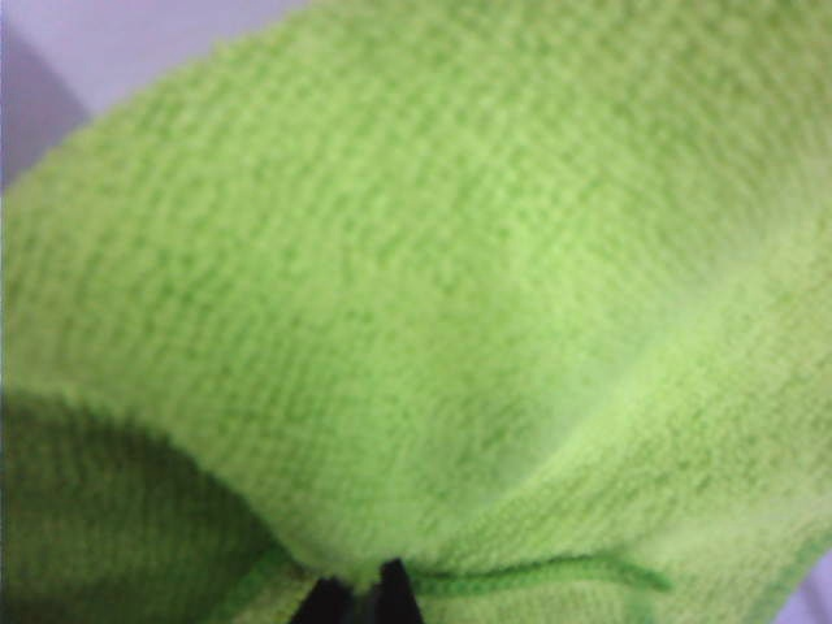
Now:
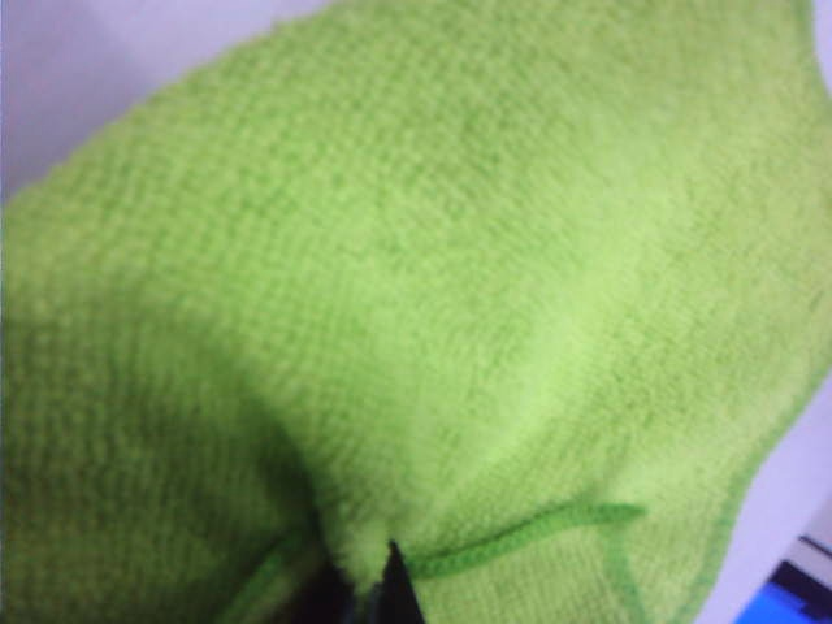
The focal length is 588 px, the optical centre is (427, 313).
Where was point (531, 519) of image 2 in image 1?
moved
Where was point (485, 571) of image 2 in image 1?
moved
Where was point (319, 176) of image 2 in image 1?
moved
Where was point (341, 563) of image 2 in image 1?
moved
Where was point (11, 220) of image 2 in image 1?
out of view
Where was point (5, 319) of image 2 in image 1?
out of view
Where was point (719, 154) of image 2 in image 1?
out of view
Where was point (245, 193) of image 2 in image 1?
moved
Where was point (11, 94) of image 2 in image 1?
out of view
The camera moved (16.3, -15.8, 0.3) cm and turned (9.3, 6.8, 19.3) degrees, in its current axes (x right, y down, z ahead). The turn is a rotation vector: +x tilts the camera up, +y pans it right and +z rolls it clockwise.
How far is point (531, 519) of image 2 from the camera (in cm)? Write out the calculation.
Match in image 1: it moved, so can't triangulate
Depth ≈ 11.3 cm
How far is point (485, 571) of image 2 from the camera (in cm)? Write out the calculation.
Match in image 1: it moved, so can't triangulate
Depth ≈ 11.0 cm
